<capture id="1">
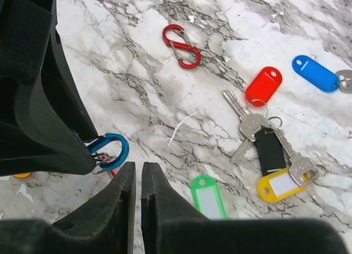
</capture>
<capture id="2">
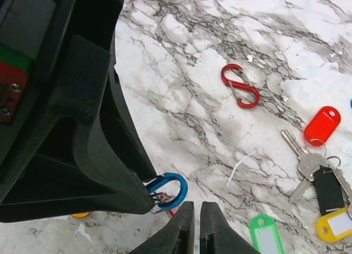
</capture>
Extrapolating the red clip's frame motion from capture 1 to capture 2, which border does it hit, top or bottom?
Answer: bottom
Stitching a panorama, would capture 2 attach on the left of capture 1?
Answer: yes
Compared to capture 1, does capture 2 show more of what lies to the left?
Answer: yes
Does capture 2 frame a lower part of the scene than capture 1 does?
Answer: no
